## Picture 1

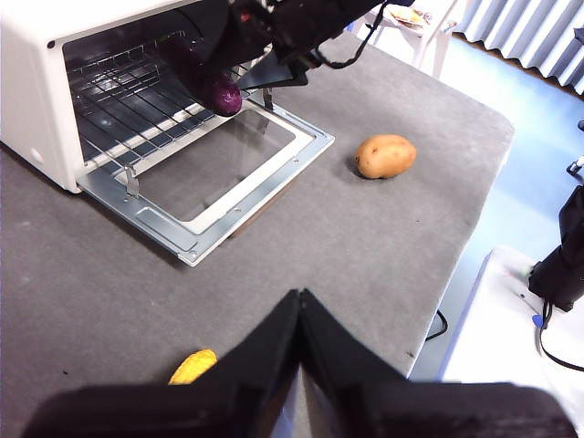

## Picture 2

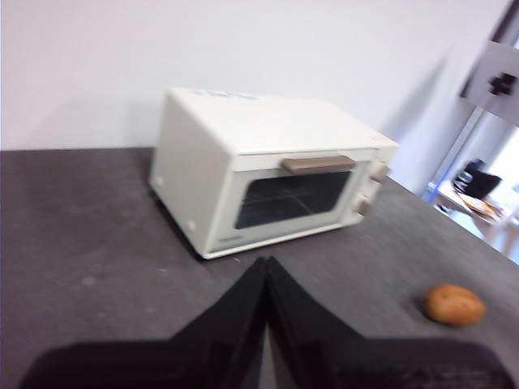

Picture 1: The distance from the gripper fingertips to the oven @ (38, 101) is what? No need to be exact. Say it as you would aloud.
Thirty-six centimetres
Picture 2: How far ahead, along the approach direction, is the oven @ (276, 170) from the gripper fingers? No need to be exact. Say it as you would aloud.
Thirty-seven centimetres
